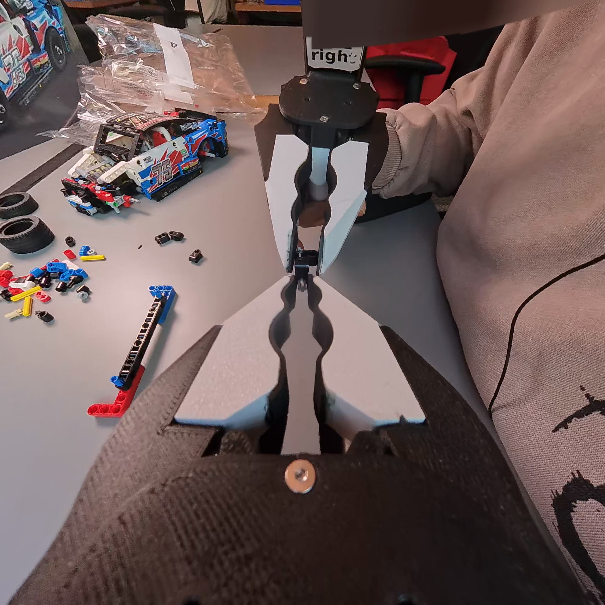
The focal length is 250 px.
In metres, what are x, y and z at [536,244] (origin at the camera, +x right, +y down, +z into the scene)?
(0.153, -0.038, 0.166)

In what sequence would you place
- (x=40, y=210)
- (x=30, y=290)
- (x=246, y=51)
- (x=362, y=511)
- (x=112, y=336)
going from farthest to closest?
(x=246, y=51), (x=40, y=210), (x=30, y=290), (x=112, y=336), (x=362, y=511)

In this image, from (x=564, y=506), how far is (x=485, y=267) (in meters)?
0.15

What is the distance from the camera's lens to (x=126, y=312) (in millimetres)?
239

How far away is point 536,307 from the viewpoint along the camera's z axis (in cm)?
15.9

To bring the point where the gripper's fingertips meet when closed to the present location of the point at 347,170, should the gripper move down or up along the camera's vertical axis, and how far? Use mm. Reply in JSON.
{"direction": "up", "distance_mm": 75}

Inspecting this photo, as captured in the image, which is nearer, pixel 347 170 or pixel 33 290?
pixel 347 170

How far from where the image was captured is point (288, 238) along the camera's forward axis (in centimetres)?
16.0

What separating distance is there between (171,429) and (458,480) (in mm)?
66

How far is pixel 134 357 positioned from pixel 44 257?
0.20m

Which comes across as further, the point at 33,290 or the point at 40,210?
the point at 40,210

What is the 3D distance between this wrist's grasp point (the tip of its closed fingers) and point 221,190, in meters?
0.29

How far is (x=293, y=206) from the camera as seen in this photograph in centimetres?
16.4

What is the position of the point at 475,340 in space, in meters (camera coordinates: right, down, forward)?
(0.136, 0.030, 0.200)

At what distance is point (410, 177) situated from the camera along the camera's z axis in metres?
0.30

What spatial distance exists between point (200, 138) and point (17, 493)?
0.43 m

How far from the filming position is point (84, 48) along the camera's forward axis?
0.50 meters

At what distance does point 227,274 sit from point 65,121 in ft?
1.75

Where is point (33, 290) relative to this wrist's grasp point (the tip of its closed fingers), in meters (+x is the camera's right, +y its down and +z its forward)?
(-0.263, 0.003, 0.095)

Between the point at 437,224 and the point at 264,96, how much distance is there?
467 millimetres

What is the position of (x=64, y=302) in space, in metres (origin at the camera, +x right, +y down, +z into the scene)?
(-0.230, 0.000, 0.245)

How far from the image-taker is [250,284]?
0.26 meters

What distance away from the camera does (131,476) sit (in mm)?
53

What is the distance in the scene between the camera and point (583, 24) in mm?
161

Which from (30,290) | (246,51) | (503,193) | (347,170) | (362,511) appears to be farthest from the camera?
(246,51)

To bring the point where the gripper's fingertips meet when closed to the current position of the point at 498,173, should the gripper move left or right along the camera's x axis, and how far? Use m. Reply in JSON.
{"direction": "right", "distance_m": 0.158}

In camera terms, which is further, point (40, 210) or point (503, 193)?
point (40, 210)
